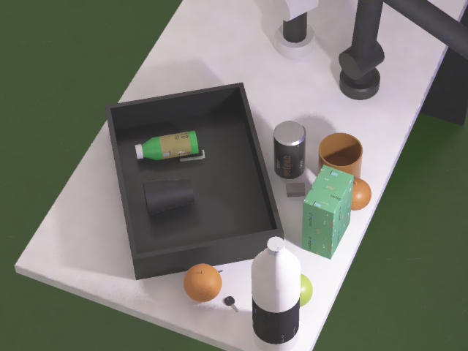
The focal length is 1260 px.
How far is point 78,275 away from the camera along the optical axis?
98.68 inches

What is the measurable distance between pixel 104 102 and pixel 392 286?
1.028 metres

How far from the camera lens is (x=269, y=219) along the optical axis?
2571 millimetres

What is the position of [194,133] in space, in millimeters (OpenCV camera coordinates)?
(-84, -89, 2652)

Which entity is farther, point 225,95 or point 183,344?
point 183,344

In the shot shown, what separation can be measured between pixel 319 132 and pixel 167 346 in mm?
804

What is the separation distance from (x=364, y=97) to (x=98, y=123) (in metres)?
1.128

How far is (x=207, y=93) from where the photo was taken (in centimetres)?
269.4

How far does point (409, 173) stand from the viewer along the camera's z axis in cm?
351.4

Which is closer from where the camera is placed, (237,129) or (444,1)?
(237,129)

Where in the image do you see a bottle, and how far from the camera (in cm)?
[168,146], 263.9 cm

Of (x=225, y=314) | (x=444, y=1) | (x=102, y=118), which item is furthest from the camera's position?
(x=102, y=118)

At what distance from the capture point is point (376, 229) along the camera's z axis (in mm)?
3403

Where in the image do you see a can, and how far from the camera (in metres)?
(289,149), 2.550 metres

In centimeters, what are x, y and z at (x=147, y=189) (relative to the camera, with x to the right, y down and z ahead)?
(-17.5, 2.7, 254.1)

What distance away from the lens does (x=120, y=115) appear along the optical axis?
106.08 inches

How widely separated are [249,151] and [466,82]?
1.018 m

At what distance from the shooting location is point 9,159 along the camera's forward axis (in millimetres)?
3581

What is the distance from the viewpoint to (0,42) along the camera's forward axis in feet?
12.659
